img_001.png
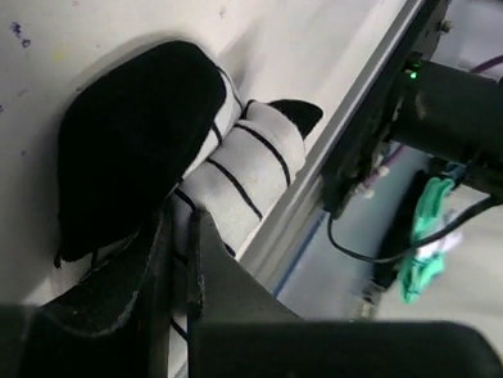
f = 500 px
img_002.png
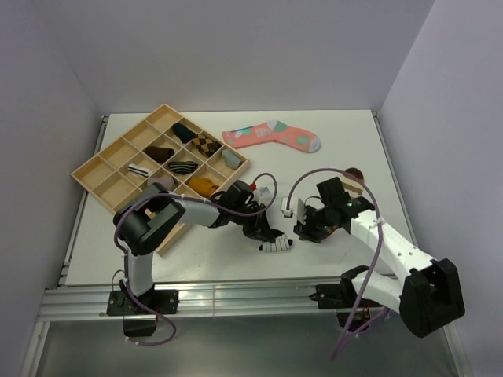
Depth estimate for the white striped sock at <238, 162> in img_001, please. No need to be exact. about 6 in
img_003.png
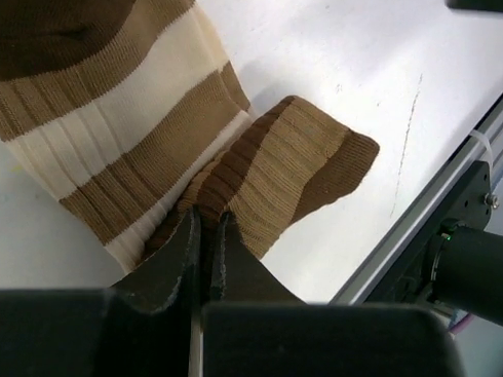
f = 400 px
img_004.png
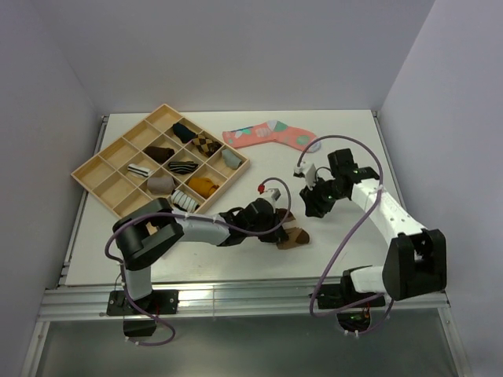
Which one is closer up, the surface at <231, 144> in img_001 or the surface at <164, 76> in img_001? the surface at <164, 76> in img_001
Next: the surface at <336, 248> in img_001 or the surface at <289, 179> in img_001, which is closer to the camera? the surface at <289, 179> in img_001
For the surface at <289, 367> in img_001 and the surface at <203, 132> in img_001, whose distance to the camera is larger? the surface at <203, 132> in img_001
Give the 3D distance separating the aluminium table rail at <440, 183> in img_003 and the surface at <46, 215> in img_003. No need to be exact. about 12 in
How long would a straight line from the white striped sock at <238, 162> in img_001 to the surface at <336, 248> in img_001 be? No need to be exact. about 13 in
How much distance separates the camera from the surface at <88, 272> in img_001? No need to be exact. about 6 in
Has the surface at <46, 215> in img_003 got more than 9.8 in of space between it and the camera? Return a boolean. false
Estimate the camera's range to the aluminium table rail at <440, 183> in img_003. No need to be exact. about 13 in
